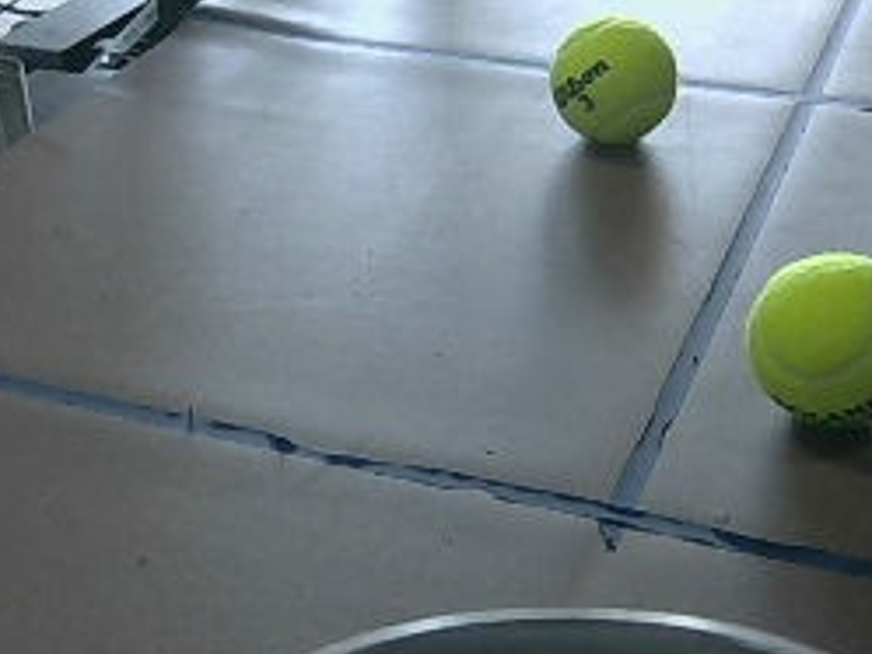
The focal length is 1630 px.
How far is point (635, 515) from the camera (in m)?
0.593
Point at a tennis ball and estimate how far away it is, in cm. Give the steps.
Location: (838, 323)
Endpoints: (838, 253), (838, 424)
Apparent size = 424 - 253 = 171 px
Real size ≈ 6.5 cm
Distance = focal length × real size / apparent size = 1630 × 6.5 / 171 = 62.0 cm
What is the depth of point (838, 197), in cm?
81.6
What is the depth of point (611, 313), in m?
0.721
